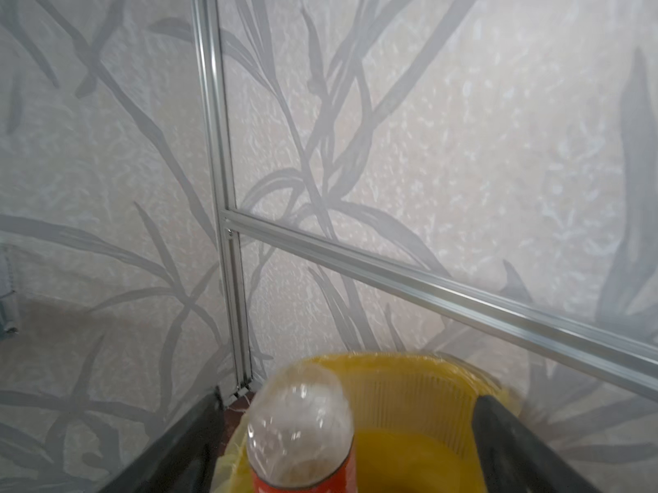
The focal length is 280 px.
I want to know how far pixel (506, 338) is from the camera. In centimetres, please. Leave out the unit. 25.2
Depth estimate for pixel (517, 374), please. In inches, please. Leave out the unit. 11.2
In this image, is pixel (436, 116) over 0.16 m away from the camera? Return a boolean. true
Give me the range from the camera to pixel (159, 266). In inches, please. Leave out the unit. 21.2
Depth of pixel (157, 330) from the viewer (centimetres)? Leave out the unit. 56.3
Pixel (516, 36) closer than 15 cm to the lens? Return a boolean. false
